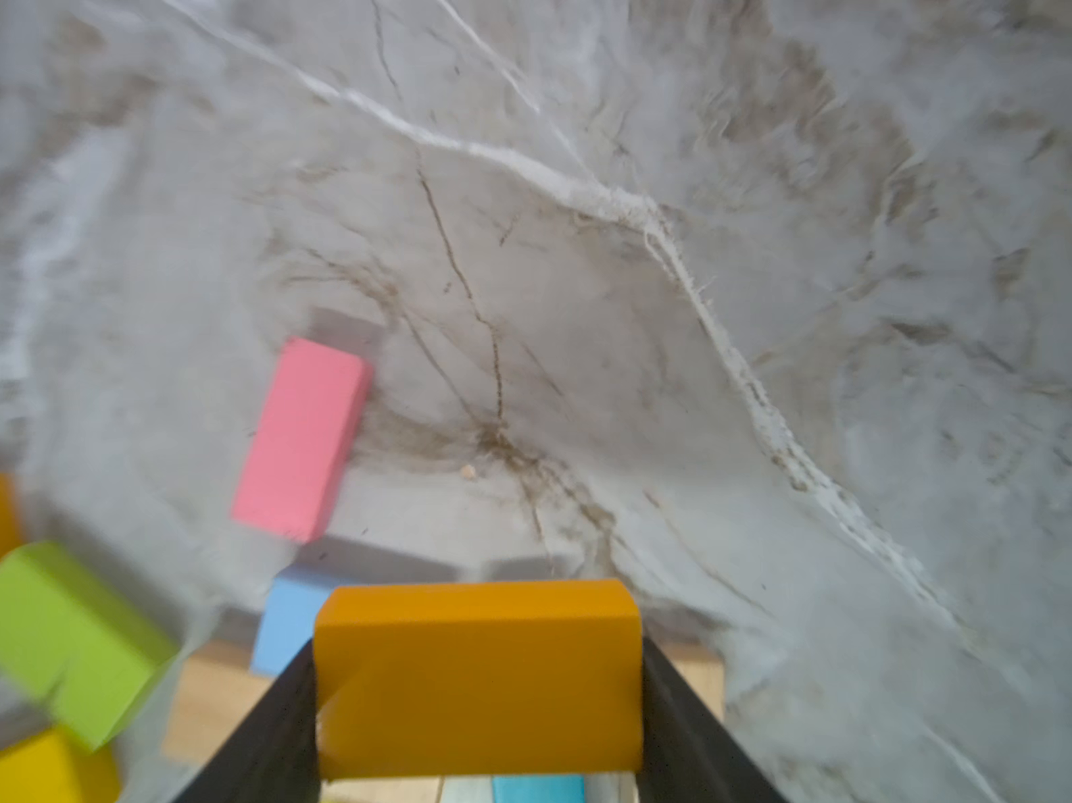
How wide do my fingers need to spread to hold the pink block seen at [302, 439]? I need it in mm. Somewhere near 30 millimeters.
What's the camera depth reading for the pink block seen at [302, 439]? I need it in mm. 149 millimeters from the camera.
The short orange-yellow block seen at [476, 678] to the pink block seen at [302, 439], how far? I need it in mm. I'd say 96 millimeters.
